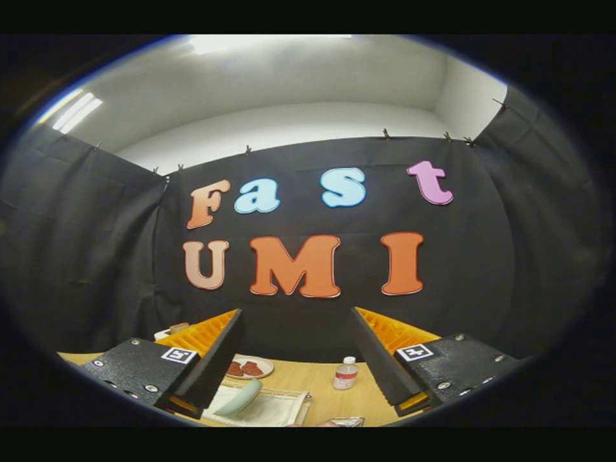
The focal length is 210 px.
Operator: Could you estimate how far the pink label at pixel 346,376 is from the camera? Reply in plain English.
Robot: The distance between the camera and the pink label at pixel 346,376 comes out to 0.518 meters.
Operator: For this image, determine the depth of the wooden table at pixel 317,385. Reply in plain English.
Robot: Looking through the camera, the wooden table at pixel 317,385 is about 0.555 meters away.
Operator: How far away does the spot at 358,196 sit from the point where this was shot? Reply in plain English.
Robot: The depth of the spot at 358,196 is 0.789 meters.
Operator: I'd like the distance from the camera to the spot at 138,127. Reply in plain English.
Robot: The spot at 138,127 has a depth from the camera of 1.365 meters.
Operator: Can you tell if the spot at 376,220 is more than 0.5 meters away from the camera?
Robot: Yes
